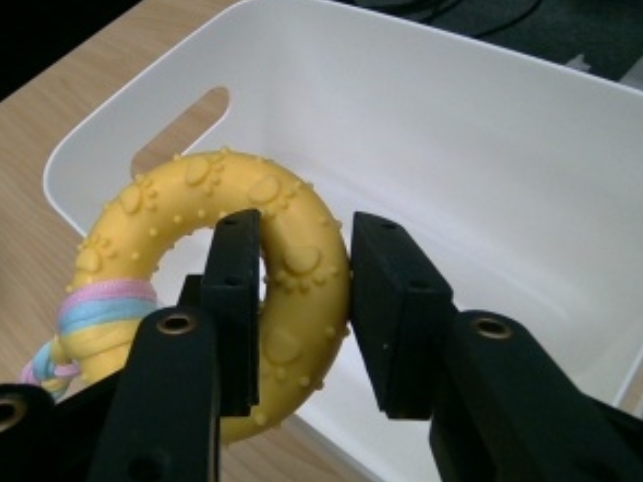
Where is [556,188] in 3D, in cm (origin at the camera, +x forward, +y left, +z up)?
(25.3, -11.8, 2.7)

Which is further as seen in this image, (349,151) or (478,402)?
(349,151)

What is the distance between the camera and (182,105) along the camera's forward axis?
269mm

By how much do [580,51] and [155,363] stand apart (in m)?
1.597

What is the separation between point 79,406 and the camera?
0.063 m

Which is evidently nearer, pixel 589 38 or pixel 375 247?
pixel 375 247

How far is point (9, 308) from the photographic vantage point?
344mm

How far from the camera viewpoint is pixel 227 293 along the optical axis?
0.073 meters

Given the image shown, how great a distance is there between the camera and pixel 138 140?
0.839 feet

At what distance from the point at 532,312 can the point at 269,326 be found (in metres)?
0.242

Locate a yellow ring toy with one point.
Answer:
(306, 295)

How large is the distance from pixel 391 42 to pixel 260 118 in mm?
113

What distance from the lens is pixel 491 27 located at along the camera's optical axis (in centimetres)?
146.7

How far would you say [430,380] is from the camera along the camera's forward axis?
82mm

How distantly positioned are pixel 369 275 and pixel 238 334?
0.029m

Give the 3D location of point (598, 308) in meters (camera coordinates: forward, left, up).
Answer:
(0.280, -0.151, -0.037)

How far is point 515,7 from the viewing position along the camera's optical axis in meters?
1.502

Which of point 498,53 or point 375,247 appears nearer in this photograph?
point 375,247
